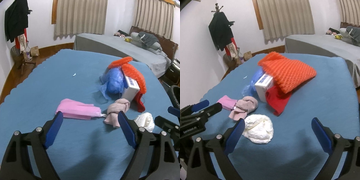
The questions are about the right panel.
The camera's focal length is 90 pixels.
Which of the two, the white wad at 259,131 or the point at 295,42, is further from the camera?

point at 295,42

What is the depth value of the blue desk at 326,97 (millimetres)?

174

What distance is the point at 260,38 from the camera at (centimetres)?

207.8

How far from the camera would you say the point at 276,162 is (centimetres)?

10.2

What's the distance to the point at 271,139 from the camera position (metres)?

0.138

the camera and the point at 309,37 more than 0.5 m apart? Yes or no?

Yes

